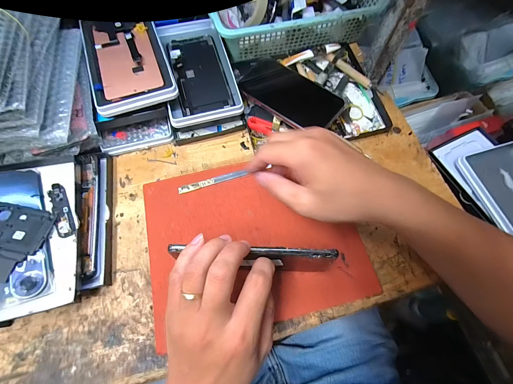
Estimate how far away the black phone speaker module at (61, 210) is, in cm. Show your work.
Opposite edges: (54, 183), (68, 237)
Actual size across the line of sight ≈ 6.5 cm
Size in the image = √((68 − 54)² + (237 − 183)²) = 56 px
Focal length ≈ 260 px
Distance = focal length × actual size / size in the image = 260 × 6.5 / 56 = 30.2 cm
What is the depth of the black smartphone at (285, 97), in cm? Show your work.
Opposite edges: (248, 70), (333, 122)
Actual size across the line of sight ≈ 14.3 cm
Size in the image = √((333 − 248)² + (122 − 70)²) = 100 px
Distance = focal length × actual size / size in the image = 260 × 14.3 / 100 = 37.2 cm
